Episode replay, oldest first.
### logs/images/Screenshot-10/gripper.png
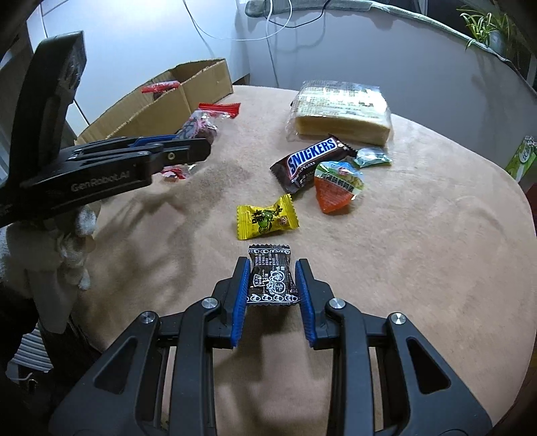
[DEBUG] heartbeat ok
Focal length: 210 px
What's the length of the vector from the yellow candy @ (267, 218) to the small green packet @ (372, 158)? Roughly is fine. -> Approximately 0.12m.
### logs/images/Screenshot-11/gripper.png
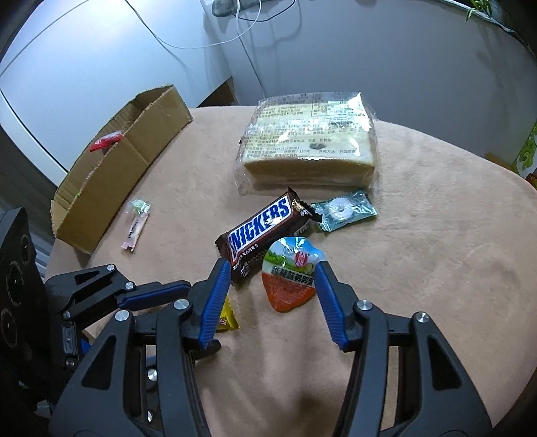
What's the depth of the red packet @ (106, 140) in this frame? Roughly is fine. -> Approximately 0.18m.
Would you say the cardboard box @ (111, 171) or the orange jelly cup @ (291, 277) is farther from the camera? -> The cardboard box.
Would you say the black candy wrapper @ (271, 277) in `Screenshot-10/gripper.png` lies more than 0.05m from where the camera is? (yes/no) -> Yes.
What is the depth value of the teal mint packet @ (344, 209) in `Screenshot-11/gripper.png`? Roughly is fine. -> Approximately 0.14m.
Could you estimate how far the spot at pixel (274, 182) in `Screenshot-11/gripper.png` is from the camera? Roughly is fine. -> Approximately 0.17m.
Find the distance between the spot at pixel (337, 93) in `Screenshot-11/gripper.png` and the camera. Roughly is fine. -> Approximately 0.16m.
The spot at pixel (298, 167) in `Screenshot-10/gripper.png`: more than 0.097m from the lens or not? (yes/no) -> Yes.
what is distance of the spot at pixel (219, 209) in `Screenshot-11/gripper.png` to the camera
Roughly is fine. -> Approximately 0.18m.
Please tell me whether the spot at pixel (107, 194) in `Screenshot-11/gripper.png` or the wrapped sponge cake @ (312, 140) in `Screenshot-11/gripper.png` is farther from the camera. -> The spot at pixel (107, 194) in `Screenshot-11/gripper.png`.
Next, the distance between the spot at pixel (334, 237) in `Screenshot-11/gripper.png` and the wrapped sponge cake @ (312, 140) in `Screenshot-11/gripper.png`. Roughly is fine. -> Approximately 0.07m.
